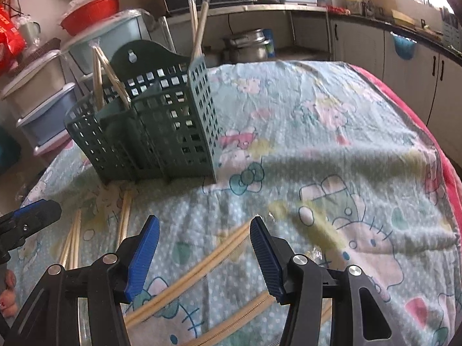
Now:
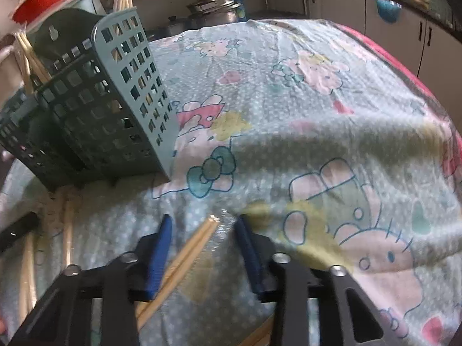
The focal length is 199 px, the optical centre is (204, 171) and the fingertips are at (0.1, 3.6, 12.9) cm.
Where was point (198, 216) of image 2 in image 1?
[236, 206]
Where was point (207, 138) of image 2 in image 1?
[244, 156]
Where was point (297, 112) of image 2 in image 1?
[309, 143]
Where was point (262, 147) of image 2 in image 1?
[282, 165]
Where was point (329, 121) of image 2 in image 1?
[330, 149]
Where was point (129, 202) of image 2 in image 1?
[183, 195]
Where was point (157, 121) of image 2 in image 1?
[212, 139]
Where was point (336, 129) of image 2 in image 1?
[334, 155]
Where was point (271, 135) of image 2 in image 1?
[289, 157]
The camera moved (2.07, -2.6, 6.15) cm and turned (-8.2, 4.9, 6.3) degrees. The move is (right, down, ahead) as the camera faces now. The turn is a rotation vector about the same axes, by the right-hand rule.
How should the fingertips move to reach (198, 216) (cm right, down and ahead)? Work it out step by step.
Same point in image 1: (236, 206)
Lens distortion: small
Corrected for the turn = (236, 206) rotated by (8.2, -4.9, -6.3) degrees = (220, 174)
Shift in y = 174 - 216 = -42 px
Pixels from centre = 174 - 171 = 3 px
Depth = (focal length * move down - pixels from centre * move ahead) / shift = (199 * (-2.6) - 3 * 6.15) / (-42) = (-517.4 - 18.45) / (-42) = -535.85 / (-42) = 12.8 cm
Right of the camera = (x - centre x) * depth / focal length = (198 - 204) * 12.8 / 199 = -0.4 cm
Down from the camera = (y - centre y) * depth / focal length = (216 - 171) * 12.8 / 199 = 2.9 cm
From the fingertips = (right, down, depth) - fingertips = (-0.4, 2.9, 12.8) - (0.1, 3.6, 12.9) = (-0.5, -0.7, -0.1) cm
Between the fingers? yes
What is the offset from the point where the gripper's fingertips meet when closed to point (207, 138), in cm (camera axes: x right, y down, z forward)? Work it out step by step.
Same point in image 1: (244, 156)
Lens distortion: small
Corrected for the turn = (244, 156) rotated by (8.2, -4.9, -6.3) degrees = (224, 124)
Shift in x = 224 - 207 = 17 px
Pixels from centre = 224 - 204 = 20 px
Depth = (focal length * move right - pixels from centre * move ahead) / shift = (199 * 2.07 - 20 * 6.15) / 17 = (411.93 - 123) / 17 = 288.93 / 17 = 17.0 cm
Right of the camera = (x - centre x) * depth / focal length = (207 - 204) * 17.0 / 199 = 0.3 cm
Down from the camera = (y - centre y) * depth / focal length = (138 - 171) * 17.0 / 199 = -2.8 cm
From the fingertips = (right, down, depth) - fingertips = (0.3, -2.8, 17.0) - (0.1, 3.6, 12.9) = (0.2, -6.4, 4.1) cm
Between the fingers? no
